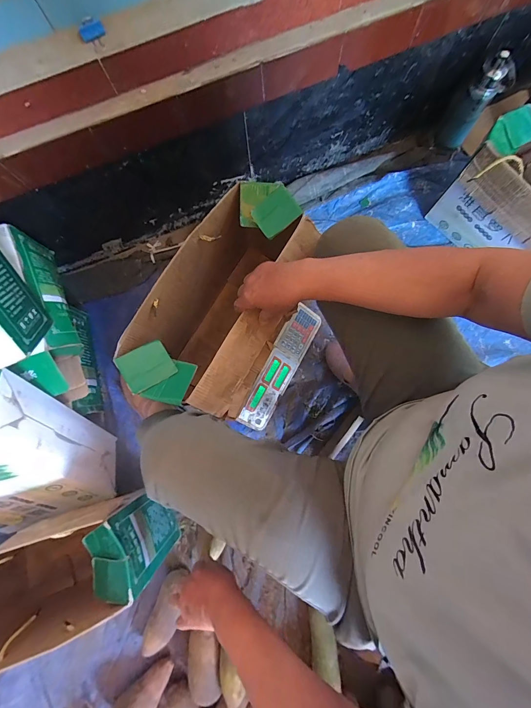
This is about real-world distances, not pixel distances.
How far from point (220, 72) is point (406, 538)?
66.3 centimetres

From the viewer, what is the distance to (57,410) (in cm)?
62.1

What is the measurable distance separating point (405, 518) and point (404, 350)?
0.774ft

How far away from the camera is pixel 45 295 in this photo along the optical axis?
61.2 centimetres

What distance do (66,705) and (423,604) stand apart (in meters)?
0.926

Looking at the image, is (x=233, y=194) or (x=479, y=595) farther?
(x=233, y=194)

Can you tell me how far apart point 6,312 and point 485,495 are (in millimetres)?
613

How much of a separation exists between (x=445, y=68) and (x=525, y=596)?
95.5 centimetres

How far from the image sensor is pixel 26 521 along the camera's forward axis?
2.218 feet

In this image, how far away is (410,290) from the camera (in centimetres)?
36.5

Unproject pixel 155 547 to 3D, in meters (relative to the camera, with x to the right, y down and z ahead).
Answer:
(-0.209, 0.364, 0.624)

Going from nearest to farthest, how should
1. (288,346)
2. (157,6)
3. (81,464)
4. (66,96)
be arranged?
(157,6)
(66,96)
(81,464)
(288,346)

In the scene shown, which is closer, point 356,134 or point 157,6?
point 157,6

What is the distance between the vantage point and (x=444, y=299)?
0.356 meters

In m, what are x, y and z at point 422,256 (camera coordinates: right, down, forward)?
(0.182, -0.115, 0.359)

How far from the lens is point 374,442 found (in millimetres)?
405

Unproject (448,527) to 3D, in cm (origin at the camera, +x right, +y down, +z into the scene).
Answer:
(13.4, 12.6, 23.7)

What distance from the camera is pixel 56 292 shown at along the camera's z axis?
0.636 m

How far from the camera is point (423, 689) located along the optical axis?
0.664ft

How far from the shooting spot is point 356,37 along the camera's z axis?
500 millimetres

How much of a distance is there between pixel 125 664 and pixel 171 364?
2.365ft

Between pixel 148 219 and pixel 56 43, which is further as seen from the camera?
pixel 148 219

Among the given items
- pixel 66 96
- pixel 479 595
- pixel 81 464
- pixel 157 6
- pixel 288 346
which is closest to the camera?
pixel 479 595
